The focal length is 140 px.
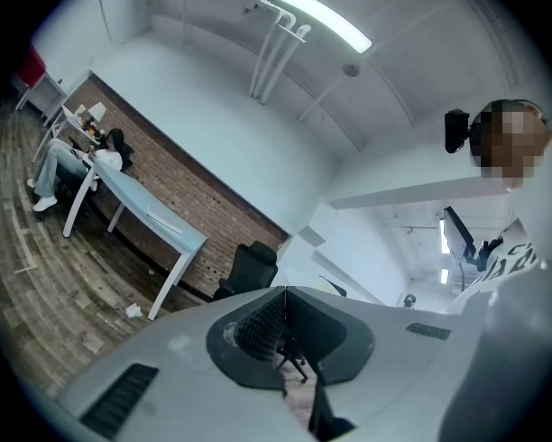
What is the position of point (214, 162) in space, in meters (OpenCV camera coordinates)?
(-0.769, -0.719, 1.540)

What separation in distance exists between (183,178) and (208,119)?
33.68 inches

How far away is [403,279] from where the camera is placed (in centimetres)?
355.3

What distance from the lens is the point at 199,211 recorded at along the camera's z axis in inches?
63.33

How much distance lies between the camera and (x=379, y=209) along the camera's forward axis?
8.461 ft

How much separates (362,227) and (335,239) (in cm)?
81.8

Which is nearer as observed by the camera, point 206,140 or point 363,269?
point 206,140

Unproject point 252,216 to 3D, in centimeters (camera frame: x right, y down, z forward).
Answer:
(-33.0, -6.9, 186.5)

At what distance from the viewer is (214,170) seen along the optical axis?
1.543 metres

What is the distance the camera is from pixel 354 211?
2.387 m

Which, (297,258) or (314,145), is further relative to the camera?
(314,145)

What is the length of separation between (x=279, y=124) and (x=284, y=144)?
352 mm

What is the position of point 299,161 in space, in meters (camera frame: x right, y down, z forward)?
(0.351, -0.930, 1.983)

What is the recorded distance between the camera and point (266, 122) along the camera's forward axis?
177.7cm

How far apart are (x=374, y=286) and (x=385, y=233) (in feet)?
4.502

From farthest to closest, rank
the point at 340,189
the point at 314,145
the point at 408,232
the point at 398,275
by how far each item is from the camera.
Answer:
1. the point at 398,275
2. the point at 408,232
3. the point at 314,145
4. the point at 340,189

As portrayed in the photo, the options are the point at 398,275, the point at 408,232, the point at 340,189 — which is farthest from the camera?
the point at 398,275

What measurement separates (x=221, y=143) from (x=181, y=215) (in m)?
1.033

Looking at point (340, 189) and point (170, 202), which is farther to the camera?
point (340, 189)

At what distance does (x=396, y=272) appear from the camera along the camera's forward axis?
3.225 meters

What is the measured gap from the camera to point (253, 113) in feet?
5.582

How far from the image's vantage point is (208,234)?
1650 mm

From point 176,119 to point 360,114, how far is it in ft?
8.401
